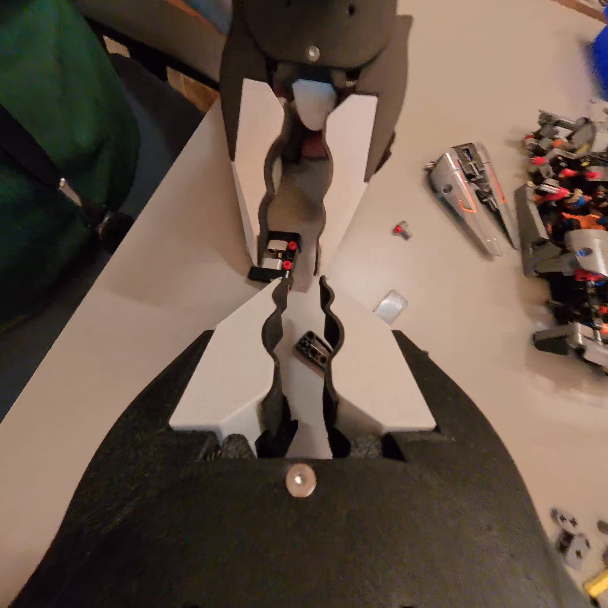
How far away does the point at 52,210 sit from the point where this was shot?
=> Estimated at 179 mm.
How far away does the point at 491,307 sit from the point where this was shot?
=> Estimated at 212 mm.
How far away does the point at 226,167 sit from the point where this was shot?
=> Estimated at 213 mm.
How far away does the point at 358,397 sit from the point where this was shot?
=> Estimated at 70 mm.
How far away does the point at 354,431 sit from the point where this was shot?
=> Estimated at 71 mm.
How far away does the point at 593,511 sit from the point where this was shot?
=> Estimated at 172 mm.
